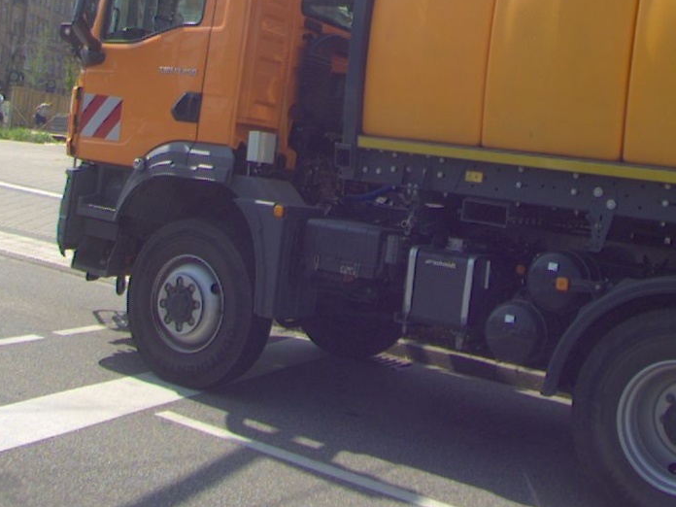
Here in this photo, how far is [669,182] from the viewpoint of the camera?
4443mm

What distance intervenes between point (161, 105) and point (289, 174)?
3.10 feet

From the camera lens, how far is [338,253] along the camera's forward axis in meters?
5.48

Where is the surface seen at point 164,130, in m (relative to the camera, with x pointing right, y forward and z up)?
(-1.12, 6.17, 0.77)

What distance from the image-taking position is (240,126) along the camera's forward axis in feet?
19.2

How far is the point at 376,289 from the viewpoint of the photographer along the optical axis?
5.54 meters

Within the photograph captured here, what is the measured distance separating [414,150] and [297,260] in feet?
3.31

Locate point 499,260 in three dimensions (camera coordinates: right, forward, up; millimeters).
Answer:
(880, 5231, -33)

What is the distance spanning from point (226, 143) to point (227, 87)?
0.33 m

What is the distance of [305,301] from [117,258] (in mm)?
1905

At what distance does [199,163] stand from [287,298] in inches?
39.3

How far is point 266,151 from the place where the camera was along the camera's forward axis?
581cm

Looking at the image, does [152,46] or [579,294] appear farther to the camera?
[152,46]

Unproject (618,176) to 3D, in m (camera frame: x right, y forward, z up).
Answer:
(1.34, 4.57, 0.36)

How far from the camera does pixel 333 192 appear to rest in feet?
21.9

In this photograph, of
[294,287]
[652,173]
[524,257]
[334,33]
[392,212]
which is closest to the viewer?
[652,173]

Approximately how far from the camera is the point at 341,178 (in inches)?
264

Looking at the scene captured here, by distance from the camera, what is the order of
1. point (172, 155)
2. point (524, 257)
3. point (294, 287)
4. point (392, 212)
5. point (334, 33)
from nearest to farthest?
point (524, 257) < point (294, 287) < point (172, 155) < point (334, 33) < point (392, 212)

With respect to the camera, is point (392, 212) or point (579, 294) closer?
point (579, 294)

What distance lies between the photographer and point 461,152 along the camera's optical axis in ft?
16.4

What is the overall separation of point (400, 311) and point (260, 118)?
7.19 feet

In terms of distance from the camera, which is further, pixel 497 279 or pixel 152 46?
pixel 152 46

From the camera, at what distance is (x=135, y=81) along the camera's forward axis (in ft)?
20.7
